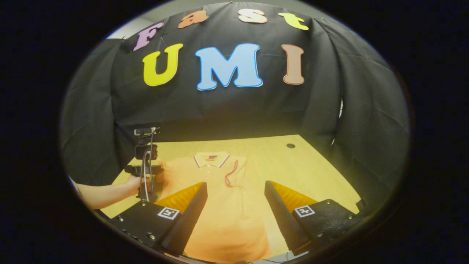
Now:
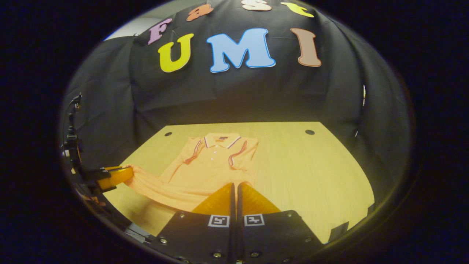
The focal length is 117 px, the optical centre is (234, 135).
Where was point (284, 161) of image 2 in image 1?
[273, 176]
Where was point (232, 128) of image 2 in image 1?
[218, 146]
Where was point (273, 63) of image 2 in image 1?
[260, 83]
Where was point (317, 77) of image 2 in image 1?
[298, 94]
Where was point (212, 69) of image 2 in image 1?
[199, 87]
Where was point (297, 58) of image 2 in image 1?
[283, 77]
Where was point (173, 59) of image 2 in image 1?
[158, 72]
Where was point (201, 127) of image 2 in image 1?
[187, 145]
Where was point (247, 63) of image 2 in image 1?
[235, 82]
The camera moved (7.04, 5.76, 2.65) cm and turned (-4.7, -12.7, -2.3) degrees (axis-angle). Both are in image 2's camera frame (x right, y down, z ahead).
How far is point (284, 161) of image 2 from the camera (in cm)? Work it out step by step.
In image 1: (273, 176)
Lens distortion: too large to triangulate
Estimated depth ≈ 38.5 cm
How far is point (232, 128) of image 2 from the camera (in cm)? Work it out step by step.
In image 1: (218, 146)
Lens distortion: small
Corrected for the turn = (218, 146) rotated by (4.7, 12.7, 2.3) degrees = (244, 136)
Shift in x = 244 − 232 = 12 px
Pixels from centre = 244 − 234 = 10 px
Depth = (focal length × move right − pixels from centre × move ahead) ÷ shift = (117 × 7.04 − 10 × 2.65) ÷ 12 = (823.68 − 26.5) ÷ 12 = 797.18 ÷ 12 = 66.4 cm
